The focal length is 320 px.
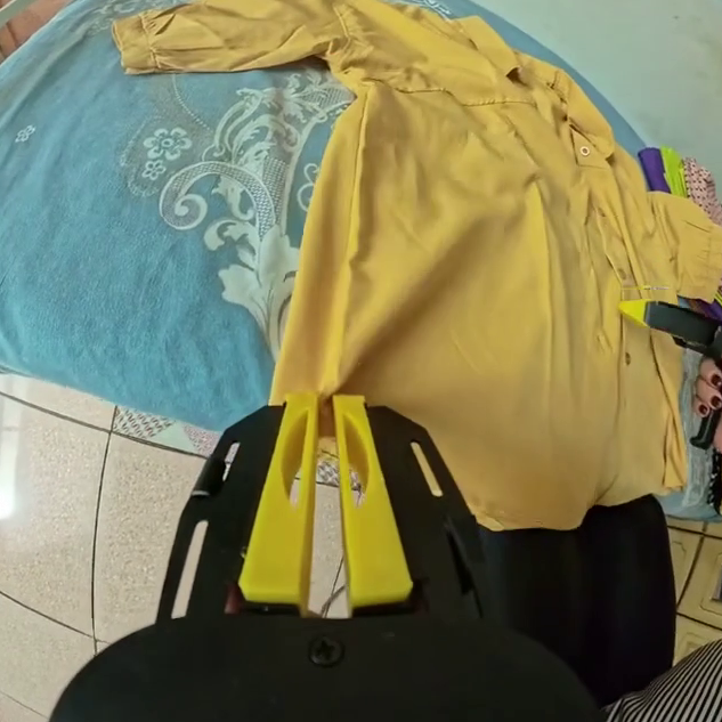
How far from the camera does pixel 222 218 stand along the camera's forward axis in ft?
0.716

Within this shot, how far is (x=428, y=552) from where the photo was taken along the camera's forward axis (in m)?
0.065

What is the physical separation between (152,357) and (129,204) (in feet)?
0.420

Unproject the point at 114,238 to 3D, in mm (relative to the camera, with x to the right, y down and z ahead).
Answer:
(-179, -99, 188)

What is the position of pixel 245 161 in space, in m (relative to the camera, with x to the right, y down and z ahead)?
(-0.091, -0.171, 0.234)

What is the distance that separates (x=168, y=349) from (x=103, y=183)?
6.46 inches

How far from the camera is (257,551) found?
0.061m

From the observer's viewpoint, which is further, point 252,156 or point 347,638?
point 252,156

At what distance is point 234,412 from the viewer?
8.23 inches

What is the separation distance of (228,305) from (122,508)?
0.759 m

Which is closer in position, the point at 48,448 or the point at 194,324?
the point at 194,324

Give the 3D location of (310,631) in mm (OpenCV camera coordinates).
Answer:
(-8, 47, 43)

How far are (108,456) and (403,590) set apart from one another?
2.845 ft

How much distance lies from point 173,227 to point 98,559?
35.77 inches

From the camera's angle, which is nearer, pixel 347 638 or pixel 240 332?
pixel 347 638

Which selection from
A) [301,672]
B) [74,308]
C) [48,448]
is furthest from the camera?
[48,448]

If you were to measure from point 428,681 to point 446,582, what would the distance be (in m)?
0.024

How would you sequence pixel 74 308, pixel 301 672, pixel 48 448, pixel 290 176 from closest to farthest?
pixel 301 672
pixel 74 308
pixel 290 176
pixel 48 448

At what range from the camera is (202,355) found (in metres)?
0.200

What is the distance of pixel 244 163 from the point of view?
9.17 inches

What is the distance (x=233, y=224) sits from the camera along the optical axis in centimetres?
22.0

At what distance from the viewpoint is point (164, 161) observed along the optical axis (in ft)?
0.689

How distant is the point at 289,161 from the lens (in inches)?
9.51
